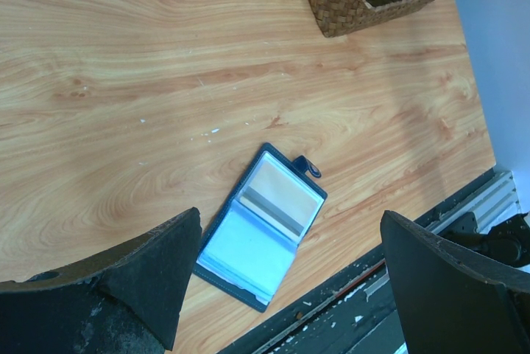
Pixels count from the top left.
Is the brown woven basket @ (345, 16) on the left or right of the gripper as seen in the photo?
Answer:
I'm going with right.
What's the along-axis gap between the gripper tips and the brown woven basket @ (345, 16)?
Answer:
Approx. 12.6 in.
